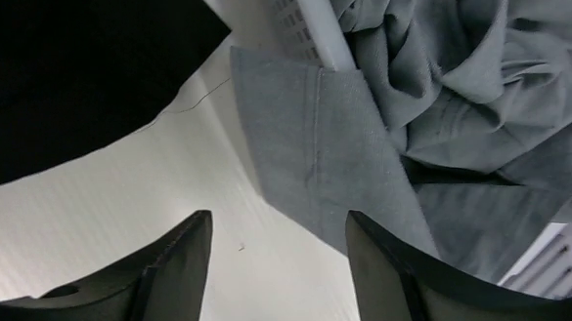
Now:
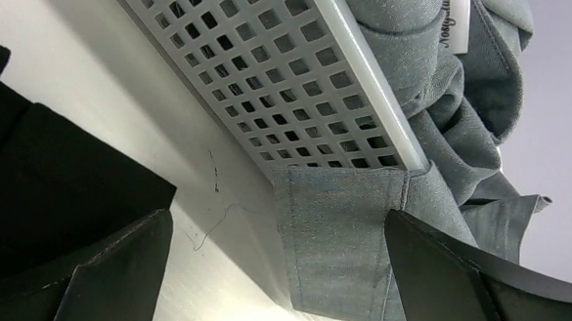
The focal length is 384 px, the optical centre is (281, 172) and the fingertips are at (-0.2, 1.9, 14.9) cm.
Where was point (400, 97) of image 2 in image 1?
[337, 5]
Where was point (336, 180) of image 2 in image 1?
[269, 66]
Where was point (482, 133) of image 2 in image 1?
[418, 61]
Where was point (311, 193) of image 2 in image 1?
[253, 75]
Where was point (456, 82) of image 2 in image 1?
[402, 4]
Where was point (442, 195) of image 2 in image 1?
[351, 101]
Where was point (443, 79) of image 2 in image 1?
out of view
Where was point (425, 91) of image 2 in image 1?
[362, 3]
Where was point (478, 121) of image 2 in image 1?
[419, 48]
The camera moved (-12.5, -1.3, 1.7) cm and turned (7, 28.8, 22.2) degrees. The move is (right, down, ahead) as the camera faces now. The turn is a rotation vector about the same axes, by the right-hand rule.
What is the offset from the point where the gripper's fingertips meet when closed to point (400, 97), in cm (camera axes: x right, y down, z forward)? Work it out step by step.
Match in image 1: (337, 5)
Lens distortion: small
Corrected for the turn = (337, 5) rotated by (-7, -28.8, -22.2) degrees = (80, 75)
Parallax in x = 80 - 400 = -320 px
Pixels from centre = 80 - 281 = -201 px
Depth = (focal length × move right - pixels from centre × move ahead) / parallax = (384 × (-12.5) - (-201) × 1.7) / (-320) = (-4800 - (-341.7)) / (-320) = -4458.3 / (-320) = 13.9 cm
Right of the camera = (x - centre x) × depth / focal length = (400 - 281) × 13.9 / 384 = 4.3 cm
Down from the camera = (y - centre y) × depth / focal length = (97 - 172) × 13.9 / 384 = -2.7 cm
From the fingertips = (right, down, depth) - fingertips = (4.3, -2.7, 13.9) - (-0.2, 1.9, 14.9) = (4.5, -4.6, -1.0) cm
Would the fingertips close on that exact spot? no
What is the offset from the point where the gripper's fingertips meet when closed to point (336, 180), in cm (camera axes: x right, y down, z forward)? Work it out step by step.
Match in image 1: (269, 66)
Lens distortion: small
Corrected for the turn = (269, 66) rotated by (-7, -28.8, -22.2) degrees = (23, 156)
Parallax in x = 23 - 336 = -313 px
Pixels from centre = 23 - 281 = -258 px
Depth = (focal length × move right - pixels from centre × move ahead) / parallax = (384 × (-12.5) - (-258) × 1.7) / (-313) = (-4800 - (-438.6)) / (-313) = -4361.4 / (-313) = 13.9 cm
Right of the camera = (x - centre x) × depth / focal length = (336 - 281) × 13.9 / 384 = 2.0 cm
Down from the camera = (y - centre y) × depth / focal length = (180 - 172) × 13.9 / 384 = 0.3 cm
From the fingertips = (right, down, depth) - fingertips = (2.0, 0.3, 13.9) - (-0.2, 1.9, 14.9) = (2.2, -1.6, -1.0) cm
Would the fingertips close on that exact spot? maybe
